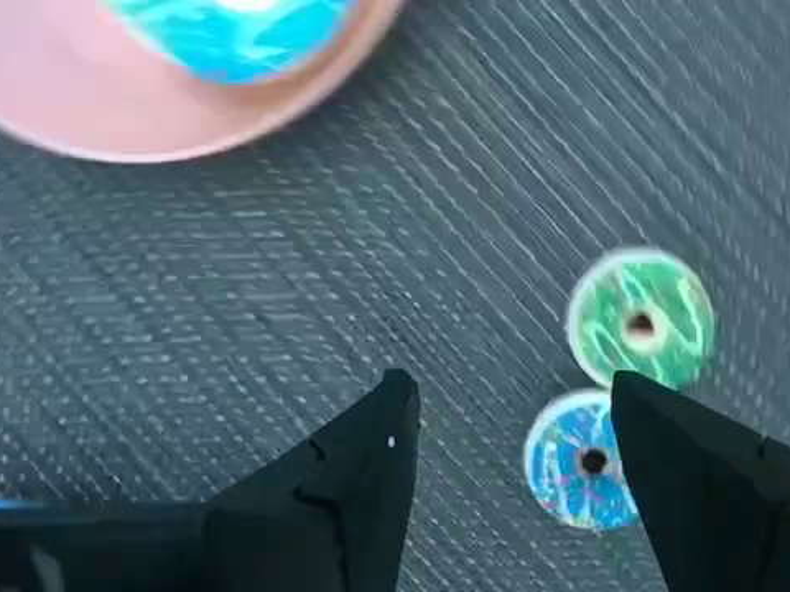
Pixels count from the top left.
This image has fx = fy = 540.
### If an object at the centre and the small blue donut seen at 571,461 were listed from left to right, would the small blue donut seen at 571,461 be listed after or before the centre object?
after

### Which side of the frame, left or right, is free of the small green donut seen at 641,319?
left

### Of the right or left border of the picture, which does the small green donut seen at 641,319 sit nearer to?
right

